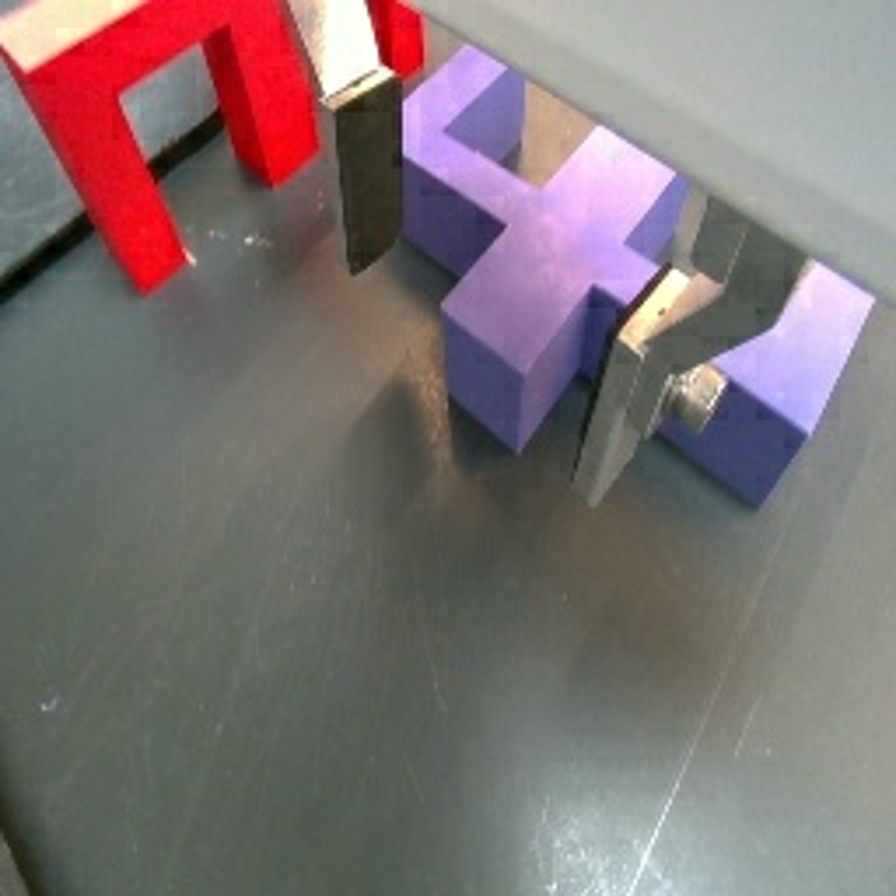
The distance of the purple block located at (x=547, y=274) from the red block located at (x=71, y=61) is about 15.0 cm.
